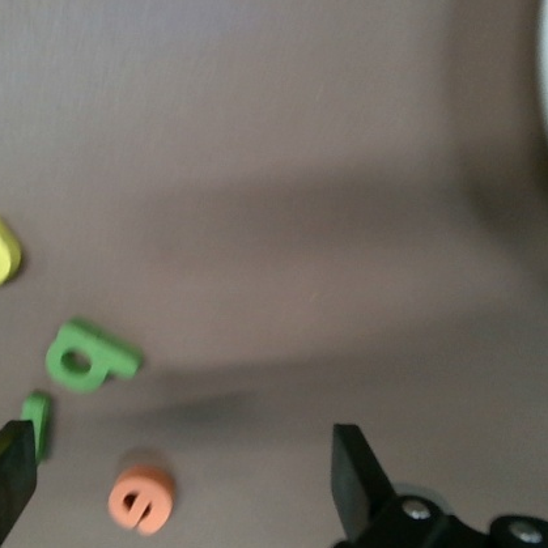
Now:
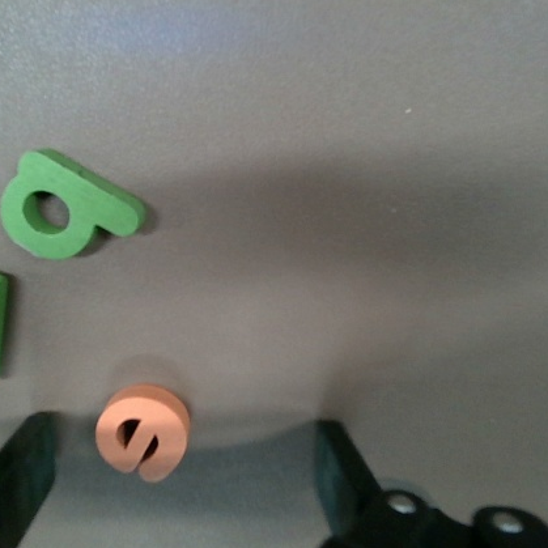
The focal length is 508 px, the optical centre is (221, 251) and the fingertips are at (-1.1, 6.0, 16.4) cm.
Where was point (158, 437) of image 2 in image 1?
[151, 503]
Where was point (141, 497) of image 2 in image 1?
[140, 546]
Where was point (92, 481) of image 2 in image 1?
[105, 536]
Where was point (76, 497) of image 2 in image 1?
[94, 547]
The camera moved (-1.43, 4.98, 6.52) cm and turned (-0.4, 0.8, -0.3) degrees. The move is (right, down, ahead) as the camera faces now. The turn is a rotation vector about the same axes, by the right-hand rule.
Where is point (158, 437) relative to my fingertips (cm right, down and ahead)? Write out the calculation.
In image 1: (151, 503)
Lens distortion: small
Corrected for the turn = (151, 503) rotated by (0.4, -0.8, 0.3) degrees = (143, 499)
Disparity in y = 499 - 437 = 62 px
Pixels from centre = 499 - 251 = 248 px
Depth = (focal length * move down - pixels from centre * move ahead) / disparity = (508 * 4.98 - 248 * 6.52) / 62 = (2529.84 - 1616.96) / 62 = 912.88 / 62 = 14.7 cm
Right of the camera = (x - centre x) * depth / focal length = (158 - 221) * 14.7 / 508 = -1.8 cm
Down from the camera = (y - centre y) * depth / focal length = (437 - 251) * 14.7 / 508 = 5.4 cm
From the fingertips = (right, down, depth) - fingertips = (-1.8, 5.4, 14.7) - (-1.1, 6.0, 16.4) = (-0.7, -0.6, -1.7) cm
Would closing now pinch that exact spot? yes
